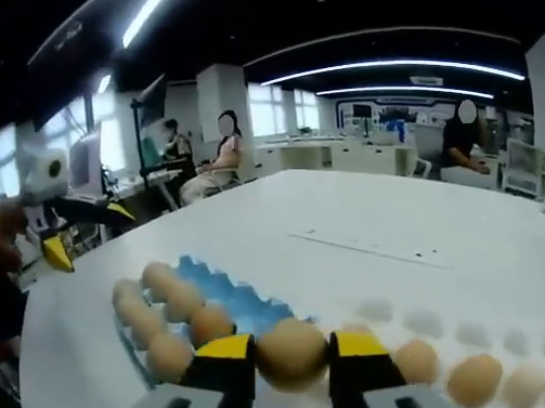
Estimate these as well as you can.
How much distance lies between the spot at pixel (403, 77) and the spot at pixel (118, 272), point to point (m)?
6.585 m
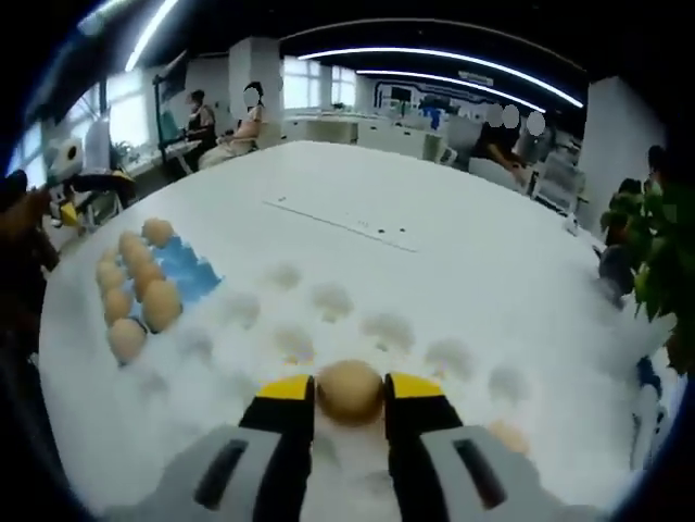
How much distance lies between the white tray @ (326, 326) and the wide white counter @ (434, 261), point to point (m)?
0.172 m
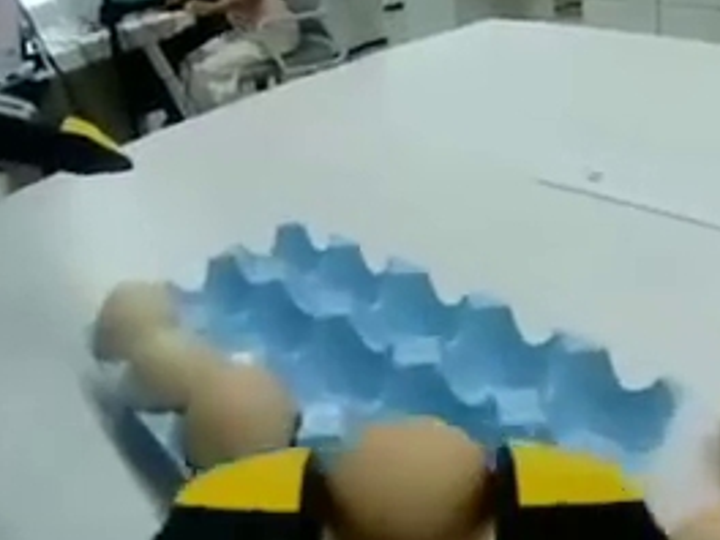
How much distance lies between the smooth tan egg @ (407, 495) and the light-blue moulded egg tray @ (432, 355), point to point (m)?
0.115 m
